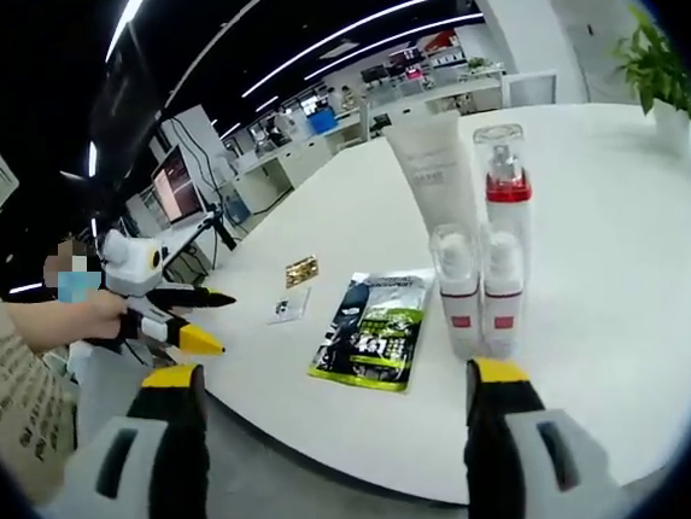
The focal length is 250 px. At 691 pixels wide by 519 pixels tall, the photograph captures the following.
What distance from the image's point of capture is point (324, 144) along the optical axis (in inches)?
102.43

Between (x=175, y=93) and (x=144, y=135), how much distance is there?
12.722 feet

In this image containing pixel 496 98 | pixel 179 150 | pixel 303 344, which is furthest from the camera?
pixel 496 98

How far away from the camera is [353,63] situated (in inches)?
169.35

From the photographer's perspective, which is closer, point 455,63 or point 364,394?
point 364,394

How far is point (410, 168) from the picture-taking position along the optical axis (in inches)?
7.17

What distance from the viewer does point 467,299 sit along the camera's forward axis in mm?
159

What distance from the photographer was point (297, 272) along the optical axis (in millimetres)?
454

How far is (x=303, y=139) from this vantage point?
286.6cm

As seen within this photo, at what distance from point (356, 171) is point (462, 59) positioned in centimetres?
483.7

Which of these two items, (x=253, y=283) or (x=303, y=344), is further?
(x=253, y=283)

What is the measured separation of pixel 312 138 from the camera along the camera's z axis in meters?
2.63

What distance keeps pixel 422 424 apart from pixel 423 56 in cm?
530.4

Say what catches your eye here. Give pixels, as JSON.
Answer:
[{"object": "white worktop", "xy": [626, 267]}]

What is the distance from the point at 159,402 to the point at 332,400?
192 millimetres

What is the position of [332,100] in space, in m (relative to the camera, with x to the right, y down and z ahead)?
(-0.264, -3.532, 4.860)

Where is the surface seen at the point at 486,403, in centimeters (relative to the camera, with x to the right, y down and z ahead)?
(5.0, 5.1, 6.9)

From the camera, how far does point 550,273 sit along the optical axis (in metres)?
0.21
